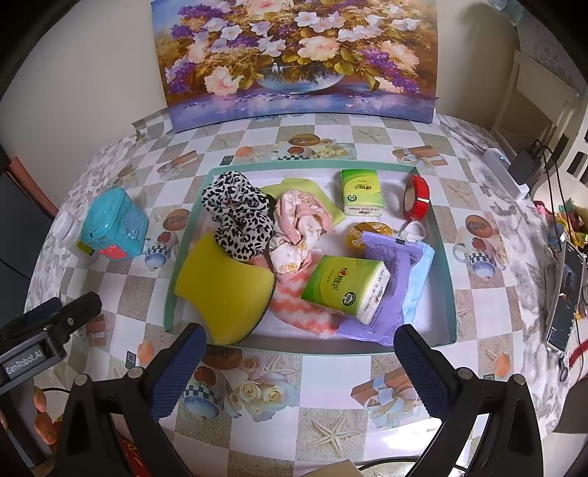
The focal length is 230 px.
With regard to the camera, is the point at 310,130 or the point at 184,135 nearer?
the point at 310,130

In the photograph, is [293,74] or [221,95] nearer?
[293,74]

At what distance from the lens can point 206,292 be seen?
0.190 m

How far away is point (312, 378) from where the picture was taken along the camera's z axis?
0.641ft

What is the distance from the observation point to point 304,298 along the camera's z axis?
0.195 meters

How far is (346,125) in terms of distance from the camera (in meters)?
0.361

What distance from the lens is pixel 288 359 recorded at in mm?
206

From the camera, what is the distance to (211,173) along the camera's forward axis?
11.61 inches

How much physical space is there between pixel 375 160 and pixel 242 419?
0.383m

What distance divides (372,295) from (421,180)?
161 millimetres

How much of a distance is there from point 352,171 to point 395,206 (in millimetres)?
72

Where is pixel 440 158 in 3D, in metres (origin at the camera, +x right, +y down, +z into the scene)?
(0.249, -0.176, 0.310)

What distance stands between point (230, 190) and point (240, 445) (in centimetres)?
26.1

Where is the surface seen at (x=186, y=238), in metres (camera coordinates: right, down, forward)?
(-0.135, -0.025, 0.251)

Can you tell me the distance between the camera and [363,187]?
257 mm

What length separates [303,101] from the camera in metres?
0.376

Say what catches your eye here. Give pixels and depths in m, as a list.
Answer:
- yellow curved sponge (222,290): 0.185 m
- shallow green-rimmed tray (447,279): 0.197 m
- leopard-print scrunchie (239,214): 0.208 m

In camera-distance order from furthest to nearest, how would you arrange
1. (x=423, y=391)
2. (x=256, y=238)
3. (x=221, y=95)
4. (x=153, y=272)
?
(x=221, y=95) → (x=153, y=272) → (x=256, y=238) → (x=423, y=391)
